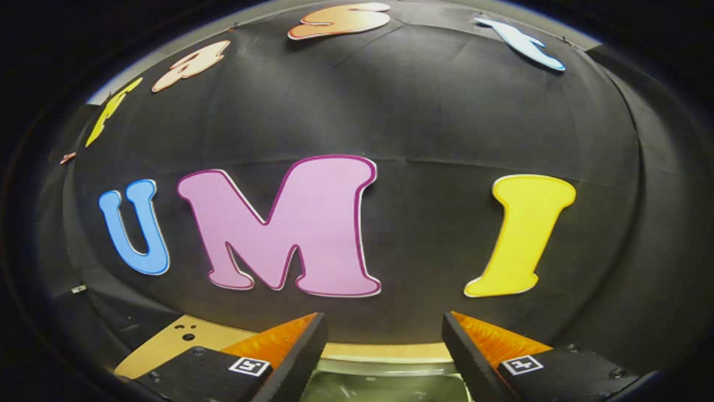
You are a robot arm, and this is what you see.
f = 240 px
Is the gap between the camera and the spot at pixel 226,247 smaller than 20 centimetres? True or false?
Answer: False
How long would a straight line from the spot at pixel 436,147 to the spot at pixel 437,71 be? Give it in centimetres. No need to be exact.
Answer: 14 centimetres
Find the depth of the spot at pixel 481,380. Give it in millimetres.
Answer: 58 millimetres
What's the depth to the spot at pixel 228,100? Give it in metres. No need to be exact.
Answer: 0.32 metres
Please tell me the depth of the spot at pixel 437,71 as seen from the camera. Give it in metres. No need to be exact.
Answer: 0.29 metres
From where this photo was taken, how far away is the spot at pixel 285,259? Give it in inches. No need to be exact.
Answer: 15 inches
